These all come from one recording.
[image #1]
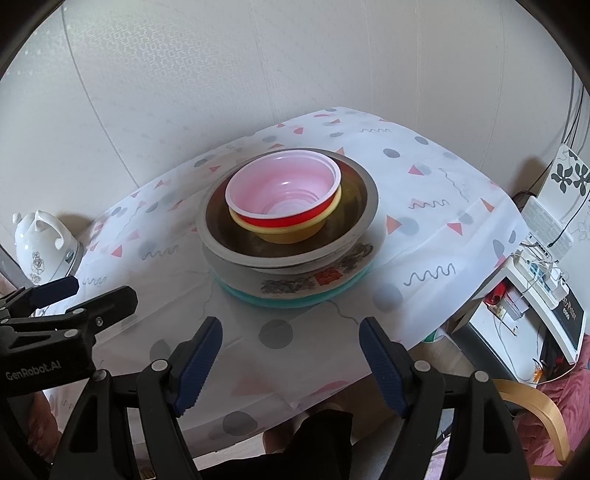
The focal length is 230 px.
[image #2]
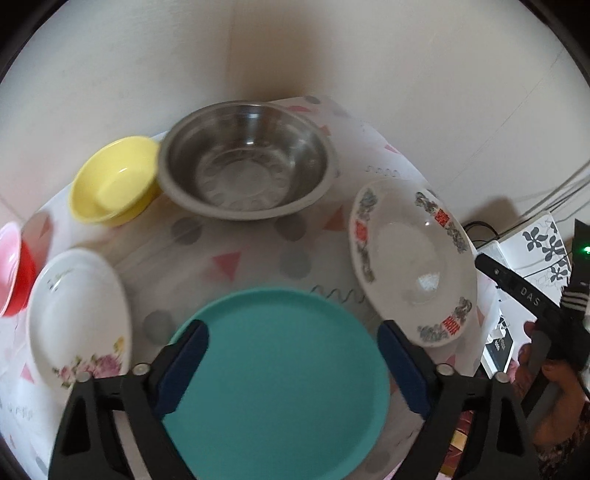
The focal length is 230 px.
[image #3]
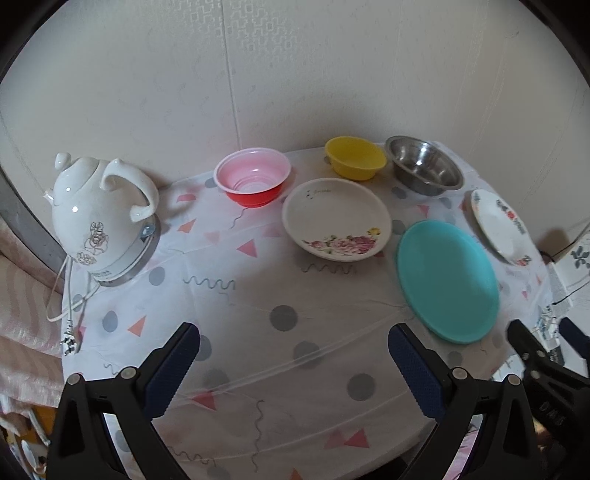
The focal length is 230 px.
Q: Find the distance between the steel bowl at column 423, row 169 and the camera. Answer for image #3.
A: 18.3 inches
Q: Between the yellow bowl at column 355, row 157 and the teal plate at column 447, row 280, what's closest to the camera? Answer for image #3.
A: the teal plate
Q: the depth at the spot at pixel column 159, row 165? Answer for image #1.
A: 16.8 inches
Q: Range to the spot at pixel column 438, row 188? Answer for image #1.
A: 10.8 inches
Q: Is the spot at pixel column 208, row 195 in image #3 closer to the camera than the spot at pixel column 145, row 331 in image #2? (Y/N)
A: N
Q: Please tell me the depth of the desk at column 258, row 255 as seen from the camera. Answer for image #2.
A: 9.4 inches
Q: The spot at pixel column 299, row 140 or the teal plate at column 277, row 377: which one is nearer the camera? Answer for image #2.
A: the teal plate at column 277, row 377
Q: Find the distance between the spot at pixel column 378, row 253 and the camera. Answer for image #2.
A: 10.2 inches
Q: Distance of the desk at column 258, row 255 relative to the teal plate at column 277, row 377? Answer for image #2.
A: 4.9 inches
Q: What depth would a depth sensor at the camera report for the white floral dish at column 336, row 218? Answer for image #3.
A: 14.8 inches
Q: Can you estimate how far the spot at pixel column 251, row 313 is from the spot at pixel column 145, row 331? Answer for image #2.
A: 4.4 inches
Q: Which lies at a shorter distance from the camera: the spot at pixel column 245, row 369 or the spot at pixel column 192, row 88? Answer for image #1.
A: the spot at pixel column 245, row 369
